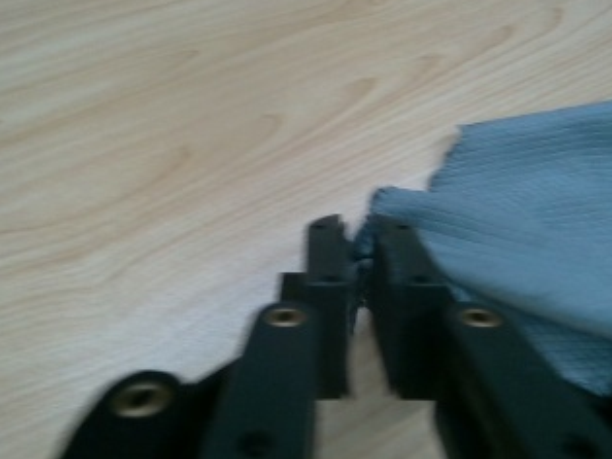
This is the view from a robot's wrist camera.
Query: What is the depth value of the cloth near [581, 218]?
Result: 15 cm
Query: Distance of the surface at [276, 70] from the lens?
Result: 21 cm
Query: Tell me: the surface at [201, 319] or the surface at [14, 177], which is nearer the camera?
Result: The surface at [201, 319]
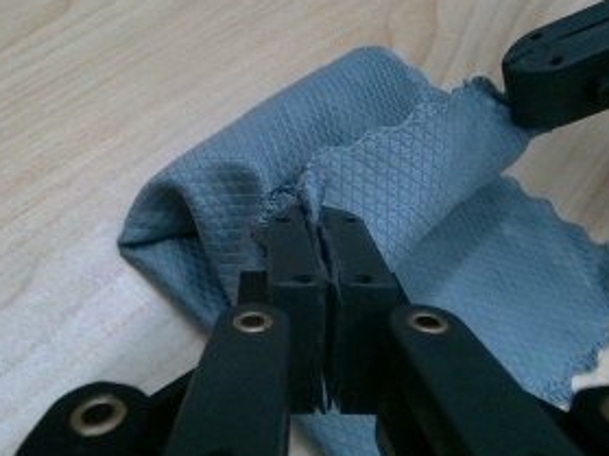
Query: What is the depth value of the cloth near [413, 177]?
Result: 11 cm
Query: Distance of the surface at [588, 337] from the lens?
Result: 15 cm
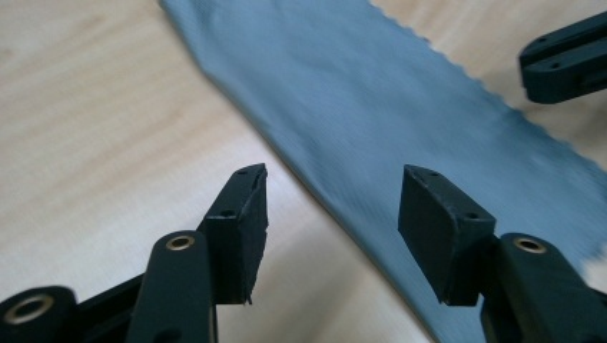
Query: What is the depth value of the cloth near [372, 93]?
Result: 17 cm
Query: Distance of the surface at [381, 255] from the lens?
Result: 13 cm
